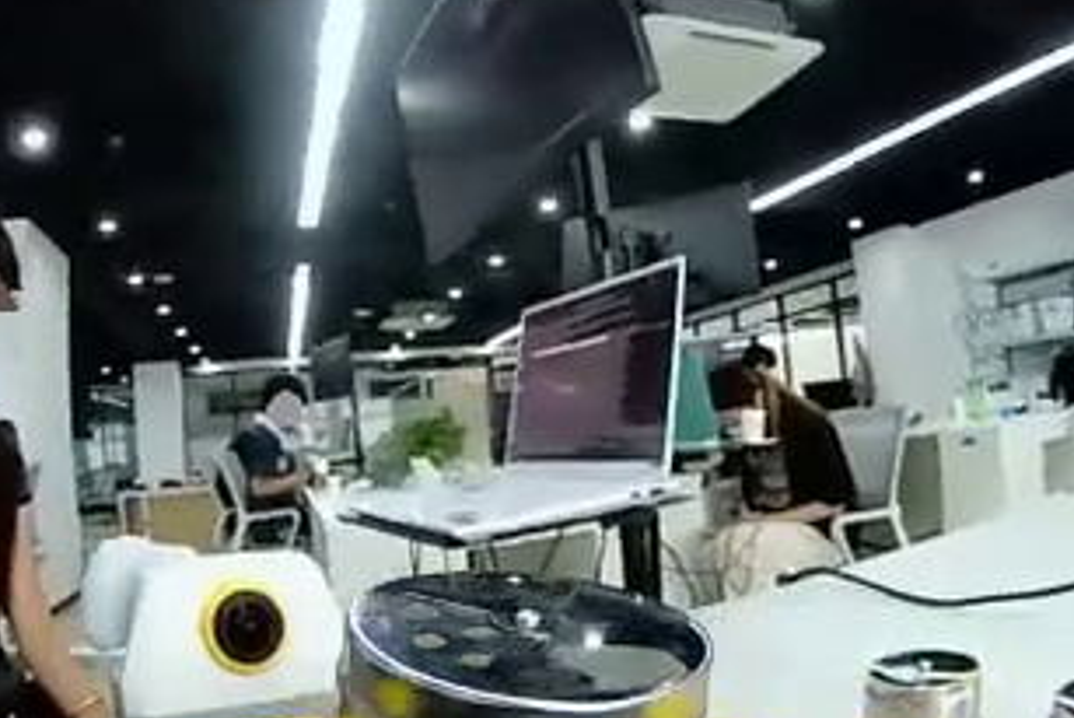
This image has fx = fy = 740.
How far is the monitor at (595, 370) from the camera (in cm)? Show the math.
True size ≈ 21.0 cm
Edges: (588, 460), (602, 285)
Apparent size = sqrt((602 - 588)^2 + (460 - 285)^2) = 176 px
Distance = focal length * true size / apparent size = 740 * 21.0 / 176 = 88.3 cm
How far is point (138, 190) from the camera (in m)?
4.435
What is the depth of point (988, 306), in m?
4.685
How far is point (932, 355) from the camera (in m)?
5.003
